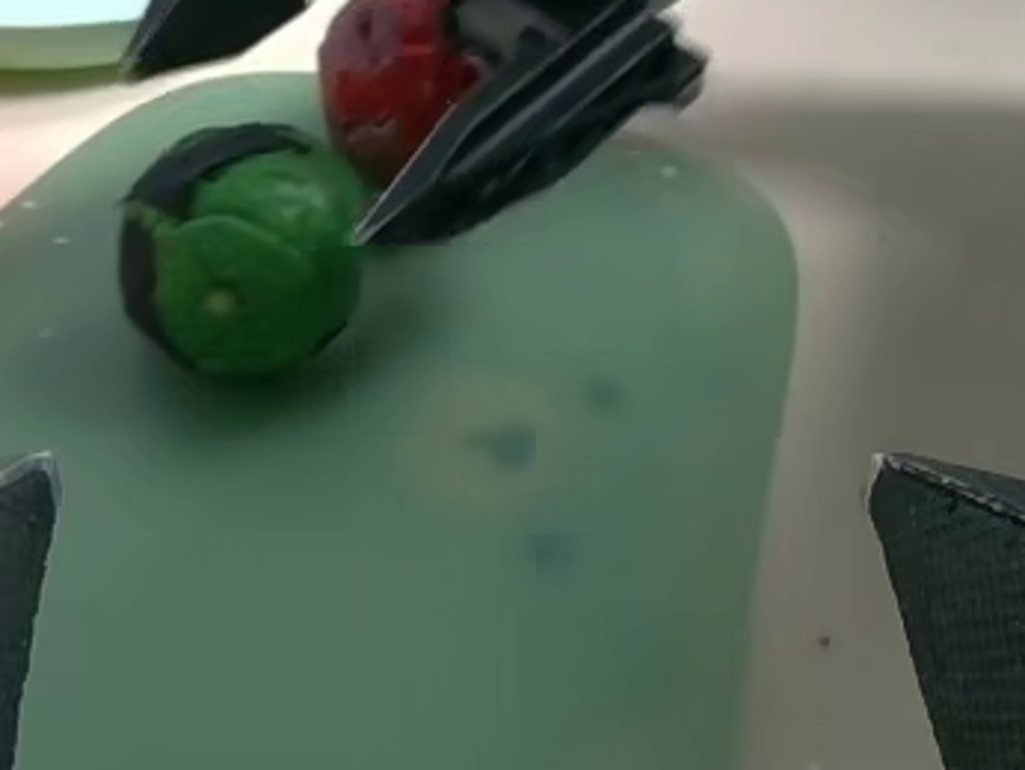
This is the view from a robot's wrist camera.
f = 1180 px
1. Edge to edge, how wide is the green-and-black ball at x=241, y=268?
4.9 centimeters
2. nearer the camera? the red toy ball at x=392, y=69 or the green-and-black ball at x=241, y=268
the green-and-black ball
